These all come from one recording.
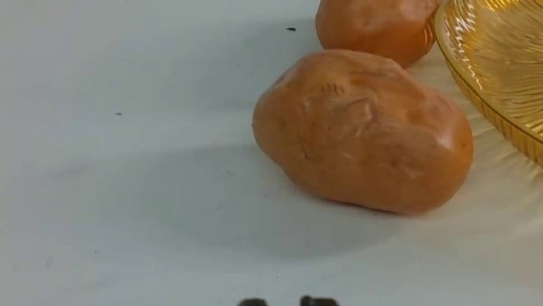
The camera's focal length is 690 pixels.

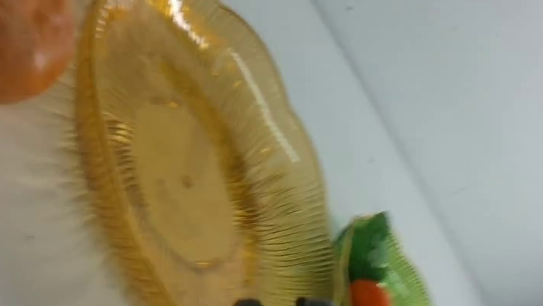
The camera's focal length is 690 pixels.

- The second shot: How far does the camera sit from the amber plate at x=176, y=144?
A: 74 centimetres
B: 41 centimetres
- B
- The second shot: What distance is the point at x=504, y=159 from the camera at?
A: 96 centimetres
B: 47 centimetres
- A
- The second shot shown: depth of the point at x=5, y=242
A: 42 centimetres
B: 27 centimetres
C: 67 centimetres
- B
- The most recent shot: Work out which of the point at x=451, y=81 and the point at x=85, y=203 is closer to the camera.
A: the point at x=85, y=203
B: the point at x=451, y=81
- A
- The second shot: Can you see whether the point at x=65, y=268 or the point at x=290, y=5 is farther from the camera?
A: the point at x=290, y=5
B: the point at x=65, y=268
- A
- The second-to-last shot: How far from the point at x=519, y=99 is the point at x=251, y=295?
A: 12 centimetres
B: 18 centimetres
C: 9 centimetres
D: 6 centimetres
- B
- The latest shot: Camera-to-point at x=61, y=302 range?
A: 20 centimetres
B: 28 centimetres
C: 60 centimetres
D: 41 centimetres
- B
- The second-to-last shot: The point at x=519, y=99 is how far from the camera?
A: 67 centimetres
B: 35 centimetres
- B
